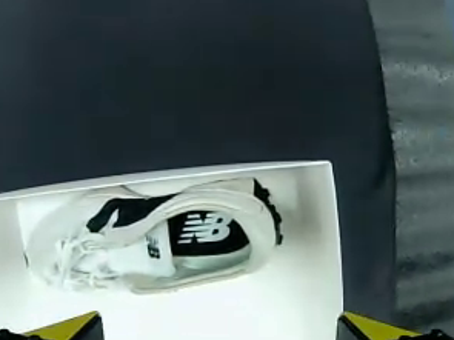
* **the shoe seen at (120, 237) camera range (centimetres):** 29
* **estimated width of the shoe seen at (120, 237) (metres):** 0.09
